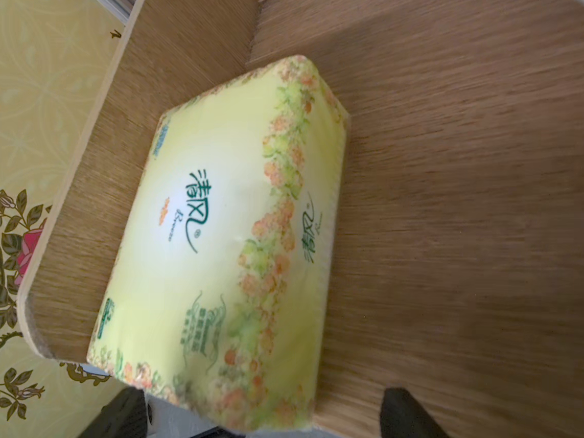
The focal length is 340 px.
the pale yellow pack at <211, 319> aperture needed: 9.3 centimetres
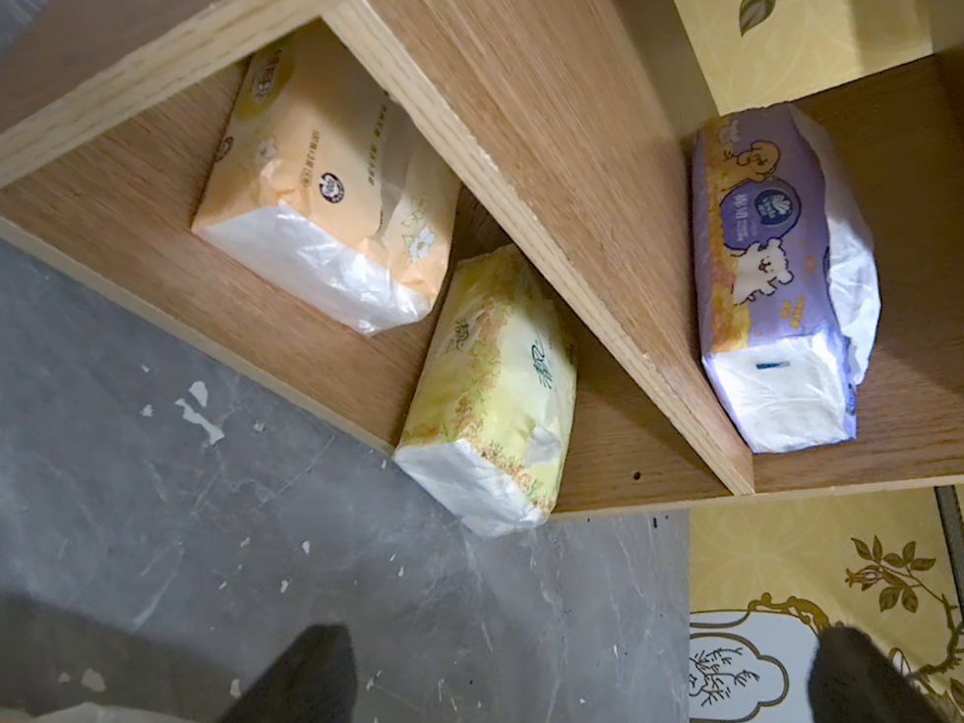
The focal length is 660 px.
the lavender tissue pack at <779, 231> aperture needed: 7.5 centimetres
